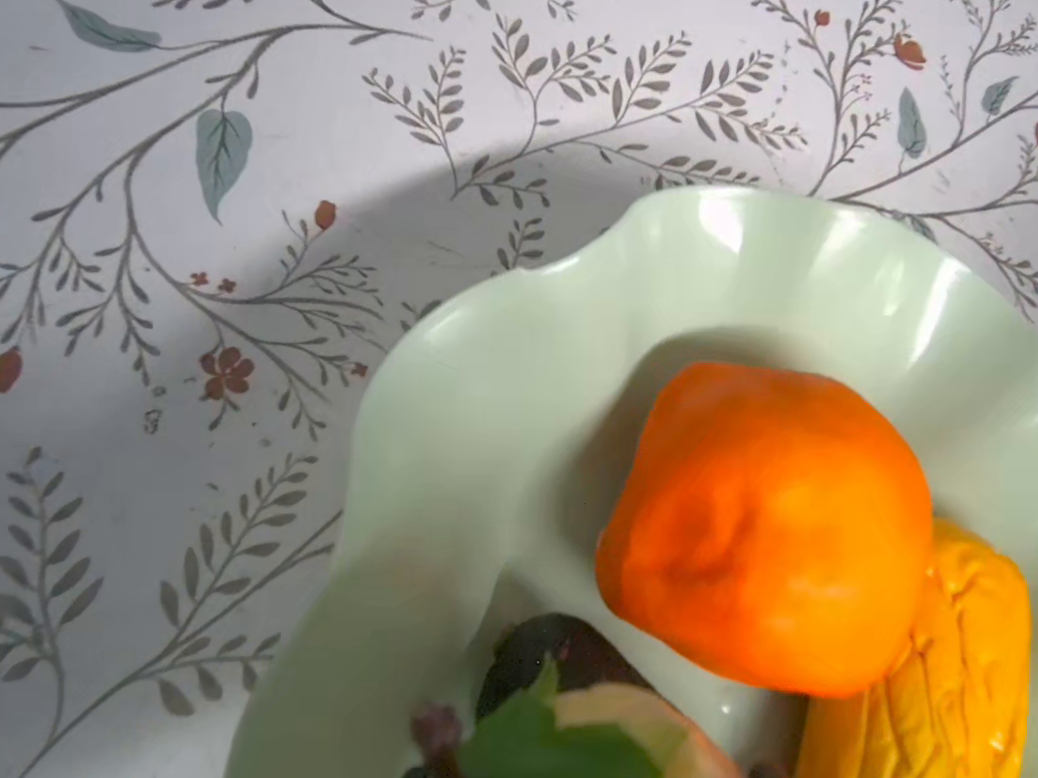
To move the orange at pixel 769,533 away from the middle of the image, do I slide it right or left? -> right
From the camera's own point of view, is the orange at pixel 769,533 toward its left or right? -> right
